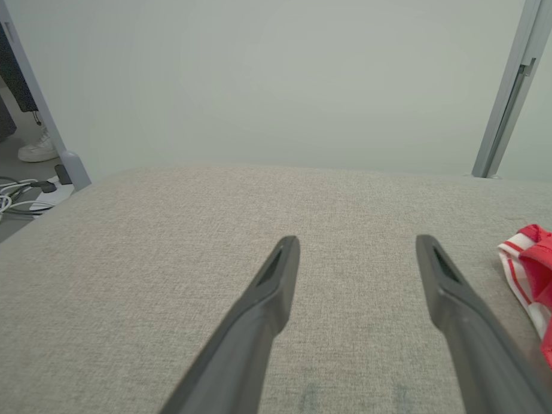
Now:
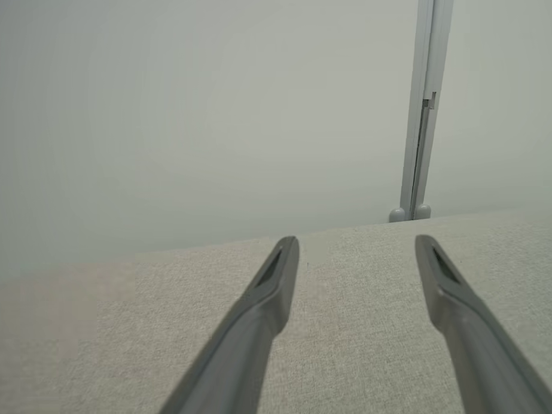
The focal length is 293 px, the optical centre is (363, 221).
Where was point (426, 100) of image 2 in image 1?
[523, 65]
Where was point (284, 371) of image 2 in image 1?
[386, 254]
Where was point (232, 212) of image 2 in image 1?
[316, 151]
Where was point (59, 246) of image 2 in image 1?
[170, 158]
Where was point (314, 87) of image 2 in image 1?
[415, 38]
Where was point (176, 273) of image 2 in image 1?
[287, 178]
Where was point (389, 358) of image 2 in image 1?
[474, 263]
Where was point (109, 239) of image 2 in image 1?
[211, 158]
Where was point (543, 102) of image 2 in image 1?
out of view
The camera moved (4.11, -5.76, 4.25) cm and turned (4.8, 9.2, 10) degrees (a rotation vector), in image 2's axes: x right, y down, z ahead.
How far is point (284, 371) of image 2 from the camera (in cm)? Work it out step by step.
Same point in image 1: (386, 254)
Lens distortion: small
Corrected for the turn = (386, 254) rotated by (-4.8, -9.2, -10) degrees = (347, 279)
Parallax in y = 279 - 371 = -92 px
Pixels from centre = 279 - 221 = 58 px
Depth = (focal length · move down - pixels from centre · move ahead) / parallax = (293 · (-5.76) - 58 · 4.25) / (-92) = (-1687.68 - 246.5) / (-92) = -1934.18 / (-92) = 21.0 cm
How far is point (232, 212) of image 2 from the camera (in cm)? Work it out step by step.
Same point in image 1: (316, 151)
Lens distortion: small
Corrected for the turn = (316, 151) rotated by (-4.8, -9.2, -10) degrees = (258, 188)
Parallax in x = 258 - 232 = 26 px
Pixels from centre = 258 - 363 = -105 px
Depth = (focal length · move right - pixels from centre · move ahead) / parallax = (293 · 4.11 - (-105) · 4.25) / 26 = (1204.23 - (-446.25)) / 26 = 1650.48 / 26 = 63.5 cm
